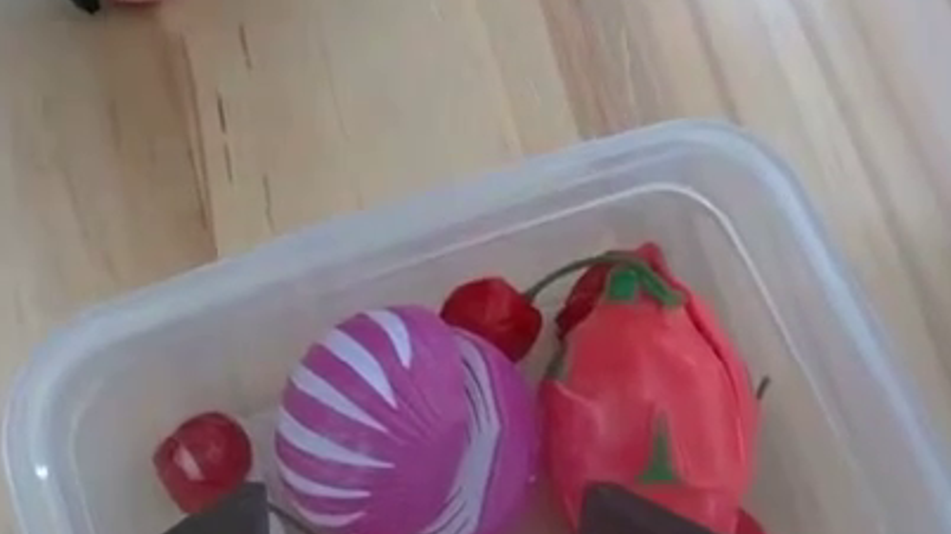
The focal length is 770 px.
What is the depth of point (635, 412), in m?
0.16
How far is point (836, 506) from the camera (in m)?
0.21
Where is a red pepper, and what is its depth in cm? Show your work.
Location: (649, 405)
Edge pixels: (549, 378), (754, 396)
Apparent size = √((754 - 549)² + (396 - 378)²) = 206 px
Physical size ≈ 4.3 cm
Depth = focal length · physical size / apparent size = 770 · 4.3 / 206 = 16.1 cm
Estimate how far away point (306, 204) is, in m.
0.21
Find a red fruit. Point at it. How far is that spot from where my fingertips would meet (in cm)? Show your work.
Where the fingertips would meet: at (438, 507), depth ≈ 10.9 cm
Red fruit: at (204, 454), depth ≈ 17.0 cm
Forward = object depth - fingertip depth = 17.0 - 10.9 = 6.1 cm
Right of the fingertips ≈ -4.6 cm
Down from the fingertips ≈ -0.1 cm
Distance = √(forward² + right² + down²) = √(6.1² + (-4.6)² + (-0.1)²) = 7.6 cm
